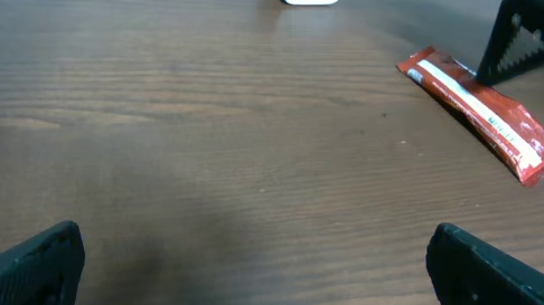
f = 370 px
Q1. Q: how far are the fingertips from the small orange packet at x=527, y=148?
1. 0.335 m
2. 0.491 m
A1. 1. 0.335 m

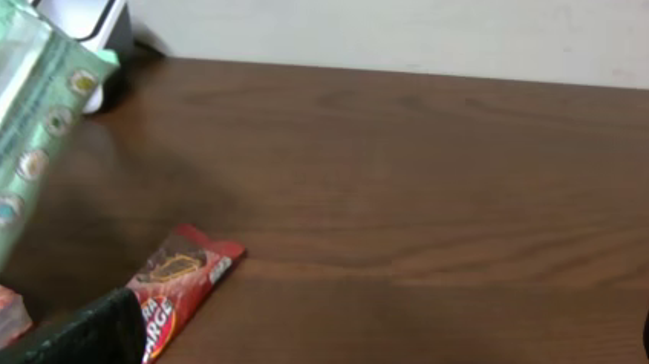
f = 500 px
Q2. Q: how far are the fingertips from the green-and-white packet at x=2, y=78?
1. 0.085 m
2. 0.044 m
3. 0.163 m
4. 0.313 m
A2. 3. 0.163 m

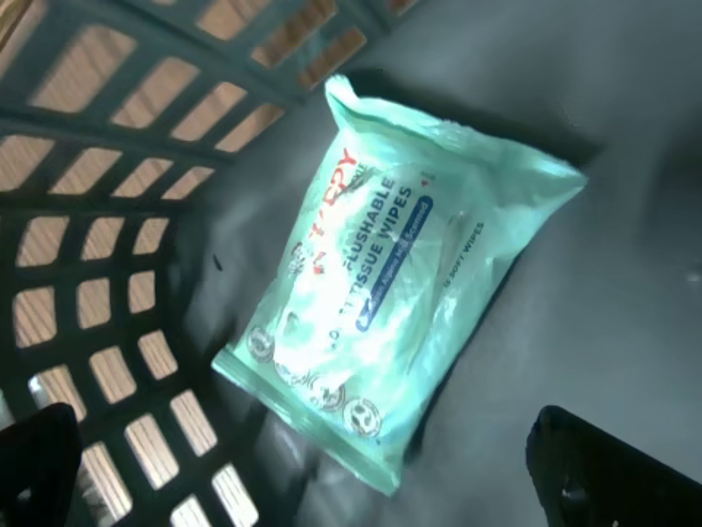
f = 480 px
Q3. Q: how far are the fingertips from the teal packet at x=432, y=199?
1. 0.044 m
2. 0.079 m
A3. 2. 0.079 m

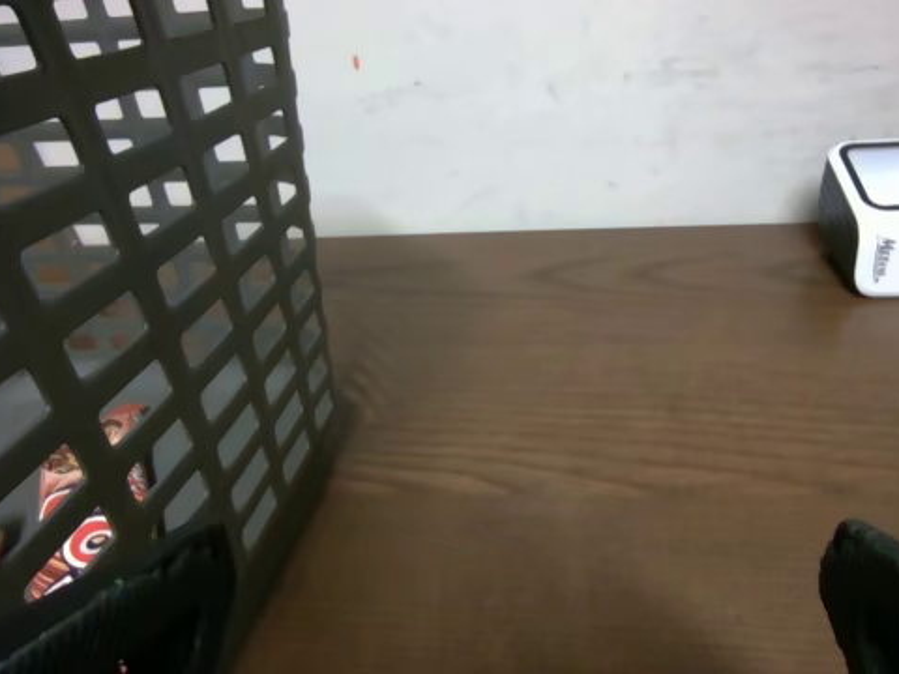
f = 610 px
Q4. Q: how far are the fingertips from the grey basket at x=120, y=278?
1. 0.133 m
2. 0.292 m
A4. 1. 0.133 m

